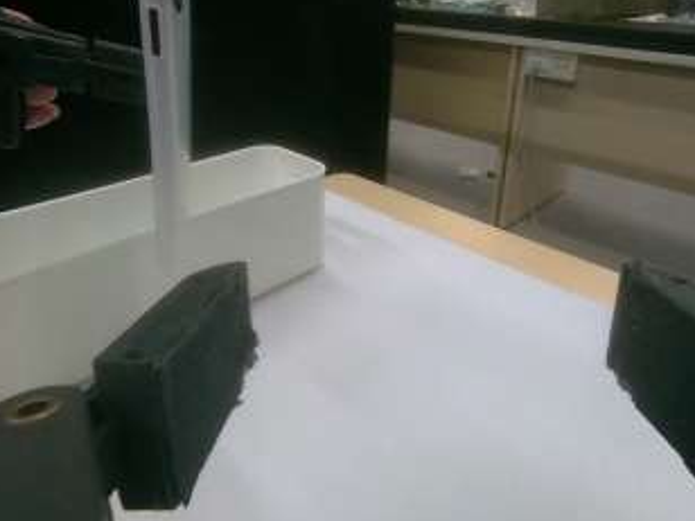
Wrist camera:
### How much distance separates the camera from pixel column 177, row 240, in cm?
Its depth is about 21.5 cm.

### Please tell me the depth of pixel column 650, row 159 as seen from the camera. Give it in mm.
Roughly 1538 mm.

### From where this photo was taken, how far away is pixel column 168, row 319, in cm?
It's roughly 7.7 cm from the lens.

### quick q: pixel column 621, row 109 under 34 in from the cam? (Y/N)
N

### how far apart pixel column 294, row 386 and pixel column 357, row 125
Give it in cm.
~125.3 cm

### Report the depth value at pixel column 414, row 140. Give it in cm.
Approximately 275.5 cm.

